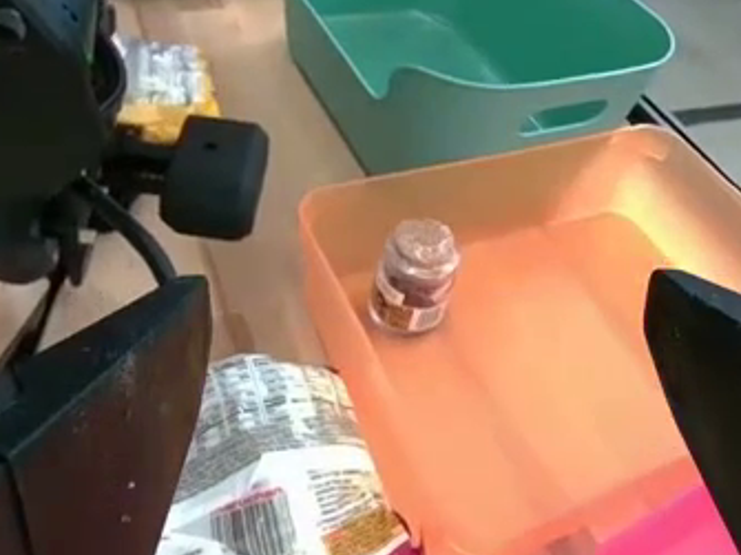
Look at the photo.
Does the orange tray near <523, 436> need moving right or left to be centred horizontally in the frame?
=> left
Is the small jar down or up from the orange tray near <523, 436>, going by the image?
=> up
Looking at this image, if the gripper moves 40 centimetres forward, will the fingertips travel beyond the small jar? (Y/N)
=> Y
